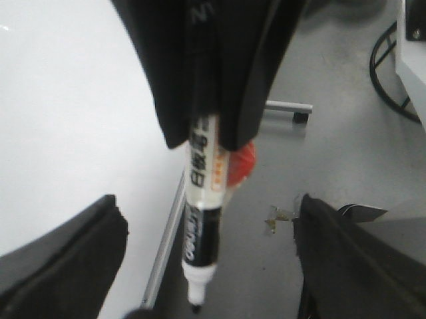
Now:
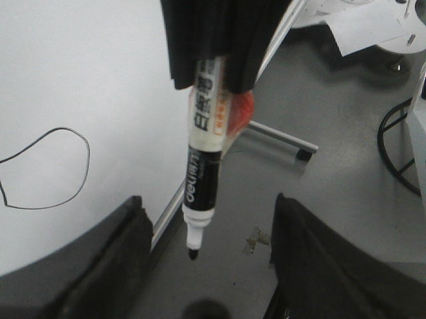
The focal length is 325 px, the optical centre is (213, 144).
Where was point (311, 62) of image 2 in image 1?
hidden
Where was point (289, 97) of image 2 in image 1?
hidden
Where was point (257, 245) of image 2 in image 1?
[278, 223]
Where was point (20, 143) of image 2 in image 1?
out of view
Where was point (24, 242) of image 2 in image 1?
out of view
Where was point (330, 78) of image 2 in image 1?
[306, 27]
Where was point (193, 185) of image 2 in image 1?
moved
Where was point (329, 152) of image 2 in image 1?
[325, 106]
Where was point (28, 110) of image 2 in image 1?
out of view
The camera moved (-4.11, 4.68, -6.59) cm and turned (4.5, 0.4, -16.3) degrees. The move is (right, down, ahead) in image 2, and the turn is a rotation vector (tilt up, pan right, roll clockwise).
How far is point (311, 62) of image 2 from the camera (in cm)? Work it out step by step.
In image 1: hidden, so can't triangulate
Estimated depth ≈ 162.9 cm
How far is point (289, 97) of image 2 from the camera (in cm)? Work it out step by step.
In image 1: hidden, so can't triangulate
Estimated depth ≈ 150.2 cm
